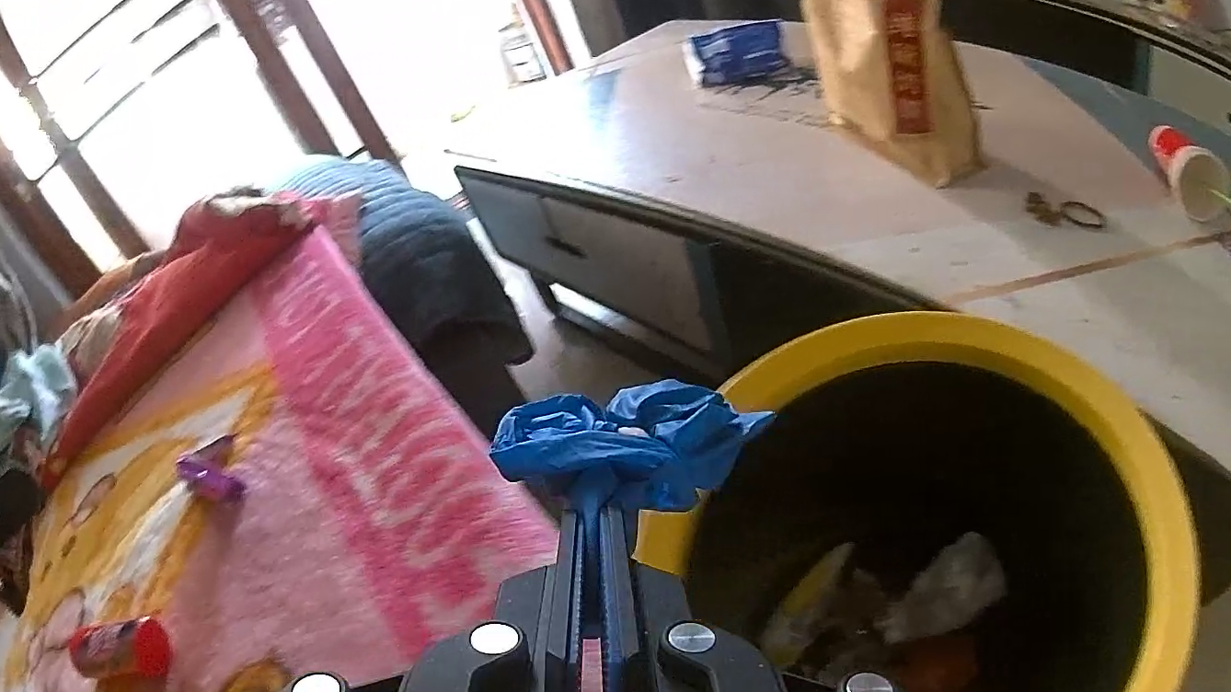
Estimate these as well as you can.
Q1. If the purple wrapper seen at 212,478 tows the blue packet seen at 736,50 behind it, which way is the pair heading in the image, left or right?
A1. left

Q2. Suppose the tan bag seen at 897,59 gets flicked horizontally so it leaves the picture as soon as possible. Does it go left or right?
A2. right

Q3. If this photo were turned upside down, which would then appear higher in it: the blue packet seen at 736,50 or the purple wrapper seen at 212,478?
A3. the purple wrapper

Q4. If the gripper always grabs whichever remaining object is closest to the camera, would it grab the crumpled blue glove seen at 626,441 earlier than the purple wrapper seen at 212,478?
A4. yes

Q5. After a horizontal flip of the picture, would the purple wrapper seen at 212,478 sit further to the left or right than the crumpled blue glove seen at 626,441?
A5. right

